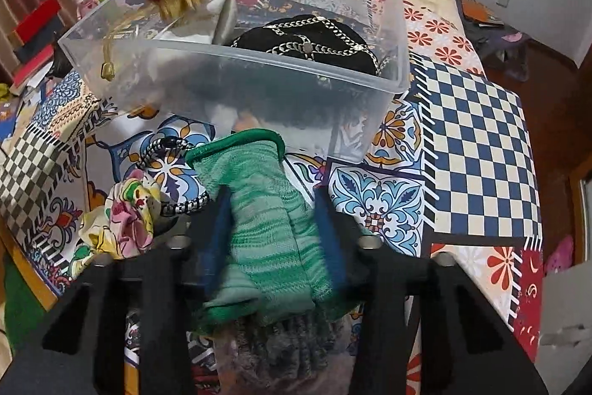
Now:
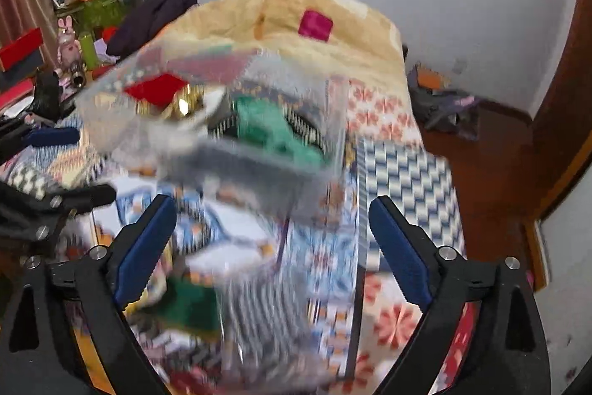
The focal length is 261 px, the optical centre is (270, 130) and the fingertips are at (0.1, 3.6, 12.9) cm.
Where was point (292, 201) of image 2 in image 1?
[334, 134]
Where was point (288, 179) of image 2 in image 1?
[326, 101]
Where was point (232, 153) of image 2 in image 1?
[246, 64]
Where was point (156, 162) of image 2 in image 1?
[159, 101]
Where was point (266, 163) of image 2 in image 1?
[295, 70]
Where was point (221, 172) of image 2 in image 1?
[238, 100]
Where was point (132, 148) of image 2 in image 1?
[132, 87]
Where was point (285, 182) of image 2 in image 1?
[323, 107]
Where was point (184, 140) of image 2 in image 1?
[178, 50]
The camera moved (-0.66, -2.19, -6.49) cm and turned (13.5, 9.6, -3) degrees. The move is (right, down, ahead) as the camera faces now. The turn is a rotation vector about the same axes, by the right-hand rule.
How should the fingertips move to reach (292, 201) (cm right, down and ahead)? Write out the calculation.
Same point in image 1: (334, 134)
Lens distortion: small
Corrected for the turn = (334, 134) rotated by (-13.5, -9.6, 3) degrees = (288, 198)
Disparity in x = 288 - 292 = -4 px, too small to triangulate
Estimated depth ~ 20.7 cm
Right of the camera = (x - centre x) * depth / focal length = (292 - 270) * 20.7 / 261 = 1.7 cm
Down from the camera = (y - centre y) * depth / focal length = (201 - 130) * 20.7 / 261 = 5.6 cm
From the fingertips = (right, down, depth) - fingertips = (1.7, 5.6, 20.7) - (0.1, 3.6, 12.9) = (1.6, 2.0, 7.8) cm
Between the fingers? no
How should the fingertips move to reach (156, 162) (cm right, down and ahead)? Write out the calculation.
Same point in image 1: (159, 101)
Lens distortion: small
Corrected for the turn = (159, 101) rotated by (-13.5, -9.6, 3) degrees = (103, 156)
Disparity in x = 103 - 156 = -53 px
Pixels from centre = 103 - 270 = -167 px
Depth = (focal length * move right - pixels from centre * move ahead) / disparity = (261 * (-0.66) - (-167) * (-6.49)) / (-53) = (-172.26 - 1083.83) / (-53) = -1256.09 / (-53) = 23.7 cm
Right of the camera ~ -11.2 cm
Down from the camera ~ 3.1 cm
From the fingertips = (right, down, depth) - fingertips = (-11.2, 3.1, 23.7) - (0.1, 3.6, 12.9) = (-11.3, -0.5, 10.8) cm
Between the fingers? no
